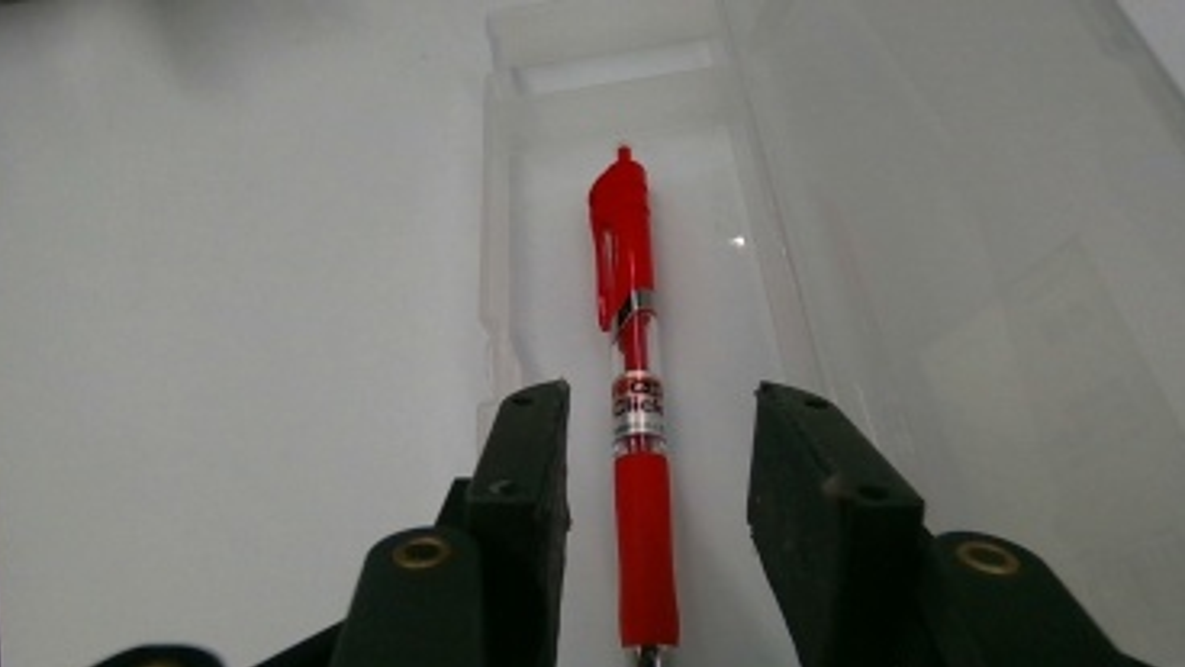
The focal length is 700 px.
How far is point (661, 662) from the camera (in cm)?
13.3
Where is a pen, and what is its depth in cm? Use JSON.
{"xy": [619, 198], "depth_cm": 18.5}
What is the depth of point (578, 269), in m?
0.190
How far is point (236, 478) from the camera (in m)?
0.172
